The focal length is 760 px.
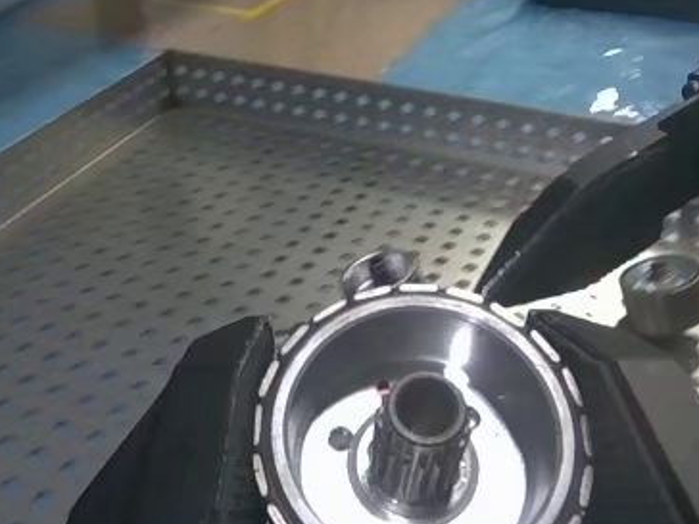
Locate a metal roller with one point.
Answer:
(421, 452)

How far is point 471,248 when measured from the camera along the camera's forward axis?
0.384m

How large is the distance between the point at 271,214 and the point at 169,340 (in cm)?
11.0

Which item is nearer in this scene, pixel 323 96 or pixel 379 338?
pixel 379 338

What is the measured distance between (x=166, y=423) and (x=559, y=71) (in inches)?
21.55

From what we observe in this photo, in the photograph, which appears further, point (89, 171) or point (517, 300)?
point (89, 171)

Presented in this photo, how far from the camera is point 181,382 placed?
8.3 cm

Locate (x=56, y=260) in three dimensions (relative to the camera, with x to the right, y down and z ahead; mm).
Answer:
(-145, -1, 369)

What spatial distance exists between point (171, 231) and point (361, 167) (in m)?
0.122

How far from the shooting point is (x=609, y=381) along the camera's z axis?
0.081 meters

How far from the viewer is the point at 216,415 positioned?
76 mm

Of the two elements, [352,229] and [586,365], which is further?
[352,229]

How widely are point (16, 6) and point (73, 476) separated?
1.835 feet

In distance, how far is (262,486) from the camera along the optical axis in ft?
0.264

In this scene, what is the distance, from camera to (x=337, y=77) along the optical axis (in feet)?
1.540

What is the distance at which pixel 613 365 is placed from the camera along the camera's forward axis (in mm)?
83

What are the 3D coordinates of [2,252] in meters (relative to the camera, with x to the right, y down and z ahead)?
(-0.175, -0.005, 0.374)

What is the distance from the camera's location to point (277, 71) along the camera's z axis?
1.586 ft
